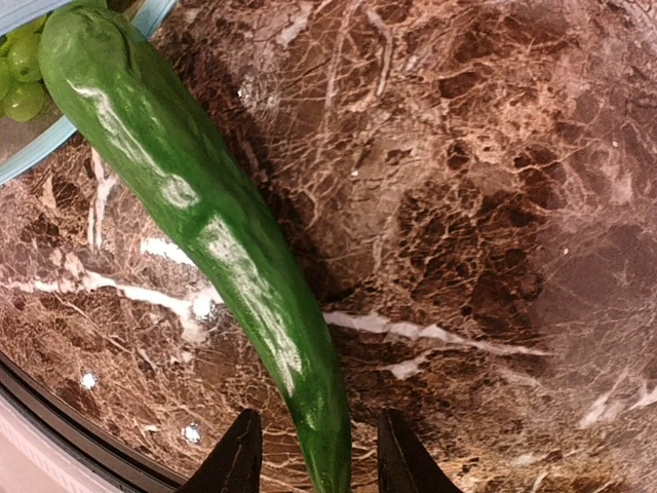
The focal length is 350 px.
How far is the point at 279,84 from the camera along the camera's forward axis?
93mm

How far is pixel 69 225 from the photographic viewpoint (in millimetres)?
124

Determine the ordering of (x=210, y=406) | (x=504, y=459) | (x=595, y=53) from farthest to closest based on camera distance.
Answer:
(x=210, y=406), (x=504, y=459), (x=595, y=53)

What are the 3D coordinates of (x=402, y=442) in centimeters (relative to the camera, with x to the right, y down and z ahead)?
(2.0, 4.6, 7.3)

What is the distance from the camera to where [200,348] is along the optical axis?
0.392 ft

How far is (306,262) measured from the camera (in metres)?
0.10

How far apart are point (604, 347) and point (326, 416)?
93 millimetres

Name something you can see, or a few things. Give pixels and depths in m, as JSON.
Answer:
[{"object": "green pepper", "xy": [206, 227], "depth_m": 0.078}]

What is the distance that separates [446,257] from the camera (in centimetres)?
9.3

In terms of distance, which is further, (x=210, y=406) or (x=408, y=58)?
(x=210, y=406)

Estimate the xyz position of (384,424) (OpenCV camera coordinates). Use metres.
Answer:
(0.018, 0.049, 0.087)

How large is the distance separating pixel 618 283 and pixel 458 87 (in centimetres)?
7.8

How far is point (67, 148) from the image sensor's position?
117 millimetres

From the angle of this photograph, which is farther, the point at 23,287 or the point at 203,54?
the point at 23,287

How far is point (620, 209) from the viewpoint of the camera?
0.253 feet

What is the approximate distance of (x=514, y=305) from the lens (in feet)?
0.30

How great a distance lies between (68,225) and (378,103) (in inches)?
5.21
